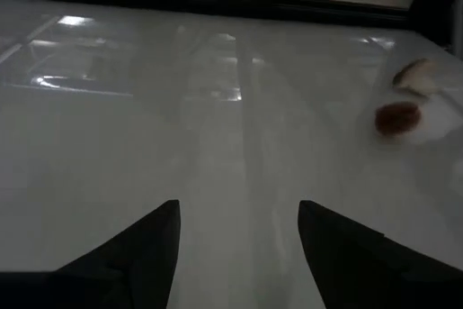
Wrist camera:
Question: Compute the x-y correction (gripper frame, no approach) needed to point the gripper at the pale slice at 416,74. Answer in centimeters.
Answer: It's 15.8 centimeters to the right and 4.4 centimeters up in the gripper's frame.

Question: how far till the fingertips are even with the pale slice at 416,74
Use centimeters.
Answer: 15.8 centimeters more.

